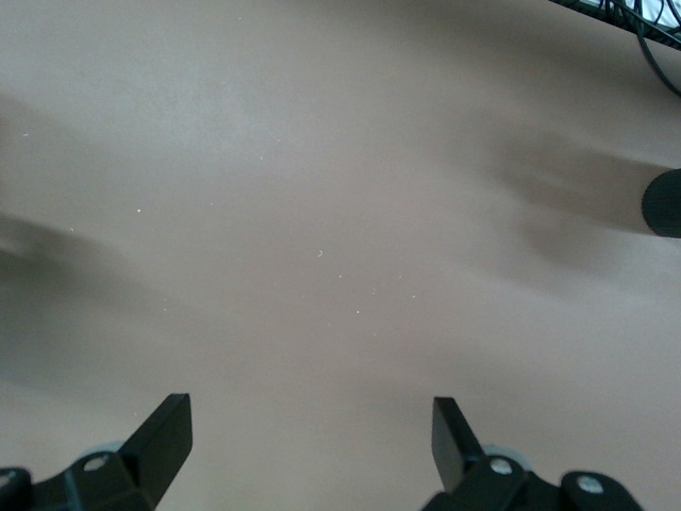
Q1. What's nearer the camera in this picture, the surface at (413,443) or the surface at (623,495)?
A1. The surface at (623,495) is nearer the lens.

